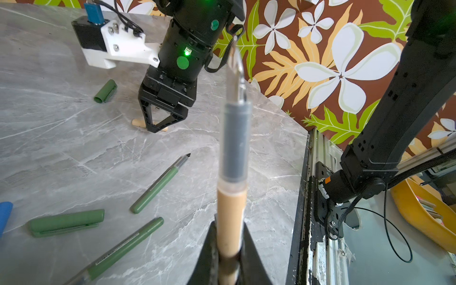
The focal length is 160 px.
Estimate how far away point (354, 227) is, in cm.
38.8
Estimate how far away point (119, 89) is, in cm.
31.6
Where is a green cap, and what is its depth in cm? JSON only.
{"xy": [67, 223], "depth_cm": 16.8}
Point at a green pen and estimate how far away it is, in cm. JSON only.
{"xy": [168, 174], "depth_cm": 24.9}
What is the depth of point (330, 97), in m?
0.575
